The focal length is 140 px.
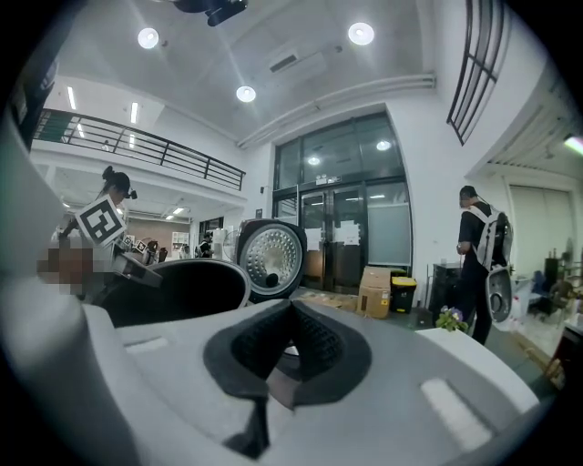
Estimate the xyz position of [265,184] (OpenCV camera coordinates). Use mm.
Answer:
(-819, -1498, 3986)

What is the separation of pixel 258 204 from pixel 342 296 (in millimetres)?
3356

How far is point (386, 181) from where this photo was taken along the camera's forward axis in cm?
250.9

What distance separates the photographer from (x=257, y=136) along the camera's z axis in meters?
3.937

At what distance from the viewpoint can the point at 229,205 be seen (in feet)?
13.835

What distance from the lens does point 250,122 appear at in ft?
11.677

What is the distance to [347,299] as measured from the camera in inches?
97.44

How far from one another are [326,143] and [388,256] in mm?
3274

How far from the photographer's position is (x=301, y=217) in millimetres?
3571

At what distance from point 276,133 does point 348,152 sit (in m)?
2.370

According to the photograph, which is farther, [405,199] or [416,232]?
[405,199]

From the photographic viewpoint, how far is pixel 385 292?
5.493 ft

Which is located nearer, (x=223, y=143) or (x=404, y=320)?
(x=404, y=320)

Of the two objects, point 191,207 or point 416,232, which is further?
point 191,207

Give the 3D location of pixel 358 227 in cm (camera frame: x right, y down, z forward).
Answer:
(140.5, -12.3, 277.3)

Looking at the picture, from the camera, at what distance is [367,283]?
2012 mm

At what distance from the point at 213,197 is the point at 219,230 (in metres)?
1.369
